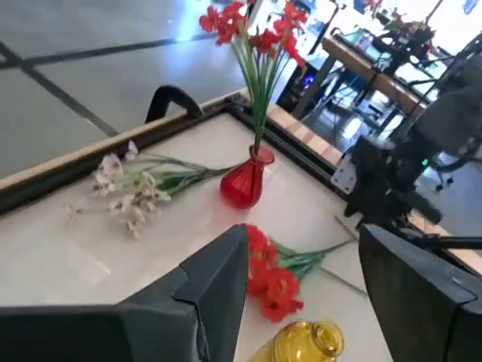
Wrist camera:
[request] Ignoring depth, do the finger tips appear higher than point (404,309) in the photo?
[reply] Yes.
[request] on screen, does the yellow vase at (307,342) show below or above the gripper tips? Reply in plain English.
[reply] In the image, the yellow vase at (307,342) is below the gripper tips.
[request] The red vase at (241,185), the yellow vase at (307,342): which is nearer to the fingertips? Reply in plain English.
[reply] The jaws are nearer to one of the red vase at (241,185) and the yellow vase at (307,342), namely the yellow vase.
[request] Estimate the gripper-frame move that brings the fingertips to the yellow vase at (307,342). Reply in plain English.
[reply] Measured from the fingertips in the gripper frame, the yellow vase at (307,342) lies 2.0 cm to the right, 18.3 cm down and 13.4 cm forward.
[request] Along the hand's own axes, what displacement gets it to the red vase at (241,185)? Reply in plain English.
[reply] In the gripper frame, the offset from the fingertips to the red vase at (241,185) is 6.3 cm to the left, 12.2 cm down and 38.6 cm forward.
